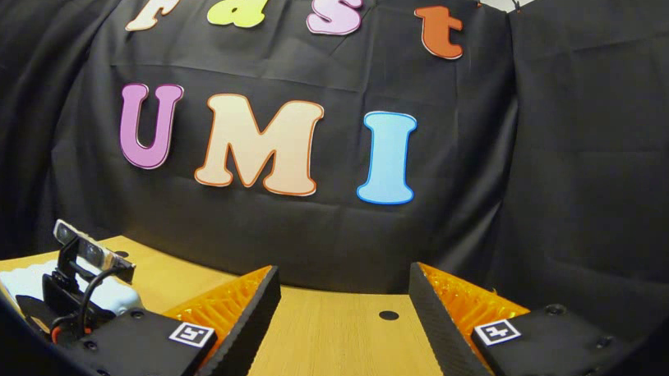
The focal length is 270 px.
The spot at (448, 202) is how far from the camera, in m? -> 0.835 m
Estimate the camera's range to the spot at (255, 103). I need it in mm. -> 751 mm
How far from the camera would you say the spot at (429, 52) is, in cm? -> 80.4 cm
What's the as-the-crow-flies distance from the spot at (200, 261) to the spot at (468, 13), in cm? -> 156.5 cm
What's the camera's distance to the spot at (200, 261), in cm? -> 76.9 cm
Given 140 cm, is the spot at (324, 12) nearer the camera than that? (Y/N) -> Y
